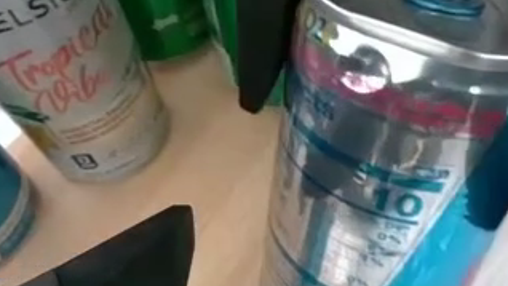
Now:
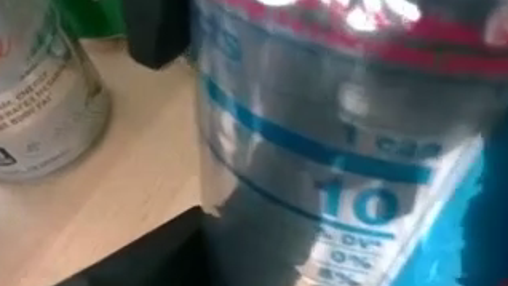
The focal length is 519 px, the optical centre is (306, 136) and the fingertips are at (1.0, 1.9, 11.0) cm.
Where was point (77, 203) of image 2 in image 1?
[144, 200]
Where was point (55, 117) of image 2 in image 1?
[131, 129]
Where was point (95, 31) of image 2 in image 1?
[156, 55]
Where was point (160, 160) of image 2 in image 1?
[213, 166]
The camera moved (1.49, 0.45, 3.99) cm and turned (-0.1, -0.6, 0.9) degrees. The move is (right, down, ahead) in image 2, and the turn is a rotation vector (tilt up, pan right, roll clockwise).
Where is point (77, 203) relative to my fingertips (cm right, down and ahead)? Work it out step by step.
Match in image 1: (144, 200)
Lens distortion: small
Corrected for the turn = (144, 200) rotated by (0.1, 0.6, -0.9) degrees = (151, 201)
Disparity in x = 151 − 77 = 74 px
Pixels from centre = 151 − 306 = -155 px
Depth = (focal length × move right − pixels from centre × move ahead) / disparity = (519 × 1.49 − (-155) × 3.99) / 74 = (773.31 − (-618.45)) / 74 = 1391.76 / 74 = 18.8 cm
Right of the camera = (x − centre x) × depth / focal length = (77 − 306) × 18.8 / 519 = -8.3 cm
Down from the camera = (y − centre y) × depth / focal length = (203 − 136) × 18.8 / 519 = 2.4 cm
From the fingertips = (right, down, depth) − fingertips = (-8.3, 2.4, 18.8) − (1.0, 1.9, 11.0) = (-9.3, 0.5, 7.8) cm
Between the fingers? no
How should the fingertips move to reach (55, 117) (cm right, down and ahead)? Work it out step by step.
Match in image 1: (131, 129)
Lens distortion: small
Corrected for the turn = (131, 129) rotated by (0.1, 0.6, -0.9) degrees = (137, 131)
Disparity in x = 137 − 55 = 82 px
Pixels from centre = 137 − 306 = -169 px
Depth = (focal length × move right − pixels from centre × move ahead) / disparity = (519 × 1.49 − (-169) × 3.99) / 82 = (773.31 − (-674.31)) / 82 = 1447.62 / 82 = 17.7 cm
Right of the camera = (x − centre x) × depth / focal length = (55 − 306) × 17.7 / 519 = -8.6 cm
Down from the camera = (y − centre y) × depth / focal length = (117 − 136) × 17.7 / 519 = -0.6 cm
From the fingertips = (right, down, depth) − fingertips = (-8.6, -0.6, 17.7) − (1.0, 1.9, 11.0) = (-9.6, -2.5, 6.7) cm
Between the fingers? no
